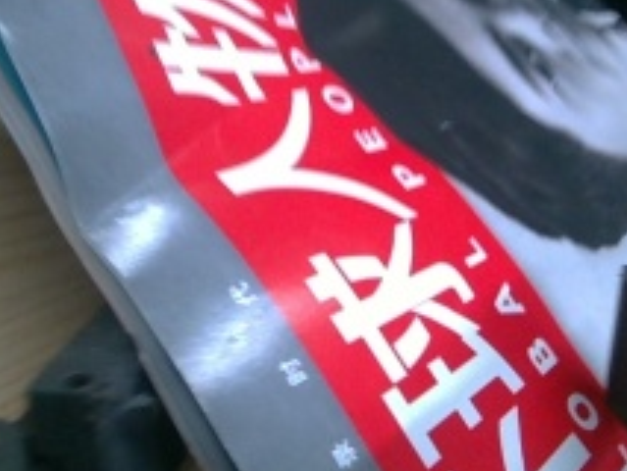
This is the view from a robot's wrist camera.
<question>Give me the range from the camera to the spot at x=39, y=292. (Unit: inches) Number only.</question>
<answer>5</answer>
<question>How much distance separates the camera from the spot at x=307, y=407? (Unit: inches) Number only.</question>
<answer>3</answer>
<question>what's the gap in depth from the spot at x=122, y=331 to the spot at x=51, y=295
(Unit: inches) Number only.</question>
<answer>2</answer>
<question>Now determine: the spot at x=198, y=437 or the spot at x=507, y=345, which is farther from the camera?</question>
<answer>spot at x=507, y=345</answer>
